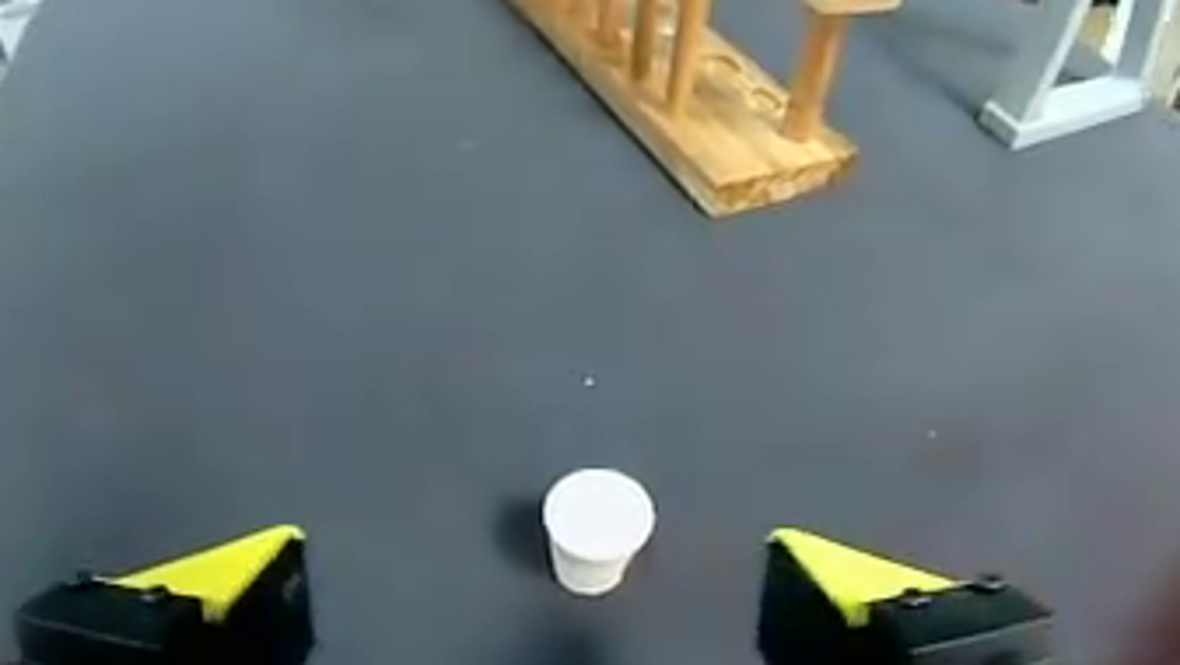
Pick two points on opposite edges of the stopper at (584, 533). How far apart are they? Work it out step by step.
Physical span ≈ 2.2 cm
Edges: (544, 533), (653, 533)
Apparent span = 653 − 544 = 109 px
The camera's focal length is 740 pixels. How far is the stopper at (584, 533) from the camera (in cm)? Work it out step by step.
Distance = focal length × physical span / apparent span = 740 × 2.2 / 109 = 14.9 cm
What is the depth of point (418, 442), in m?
0.19
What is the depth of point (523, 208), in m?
0.26
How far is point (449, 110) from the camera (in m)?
0.30
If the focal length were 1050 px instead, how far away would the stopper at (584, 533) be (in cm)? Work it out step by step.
Distance = focal length × physical span / apparent span = 1050 × 2.2 / 109 = 21.2 cm
